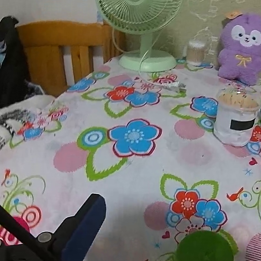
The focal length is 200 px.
the purple plush toy located at [243, 51] or the green cup located at [202, 259] in front	the green cup
range the purple plush toy located at [243, 51] to the point at [93, 56]	55.9 cm
range to the green fan located at [139, 8]	40.2 cm
the tabletop located at [148, 160] camera depth	28.0 cm
